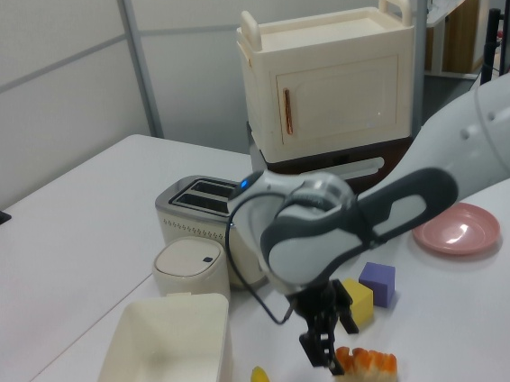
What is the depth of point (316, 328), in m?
0.850
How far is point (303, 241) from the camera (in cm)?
66.0
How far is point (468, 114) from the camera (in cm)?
60.0
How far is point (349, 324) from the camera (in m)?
0.945
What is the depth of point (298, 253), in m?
0.664
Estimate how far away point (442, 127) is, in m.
0.614
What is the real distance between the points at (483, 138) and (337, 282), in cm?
41.1
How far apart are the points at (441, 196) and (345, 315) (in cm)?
39.4
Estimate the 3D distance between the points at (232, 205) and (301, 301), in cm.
18.6
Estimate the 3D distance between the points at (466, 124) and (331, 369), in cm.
46.2
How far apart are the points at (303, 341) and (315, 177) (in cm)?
25.9
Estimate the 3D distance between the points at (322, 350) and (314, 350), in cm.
1.1
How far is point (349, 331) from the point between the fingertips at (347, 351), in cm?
4.4
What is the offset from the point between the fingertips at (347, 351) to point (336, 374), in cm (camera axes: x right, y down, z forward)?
-2.2, 2.3, -4.6
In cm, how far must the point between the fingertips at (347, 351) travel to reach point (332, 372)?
5.8
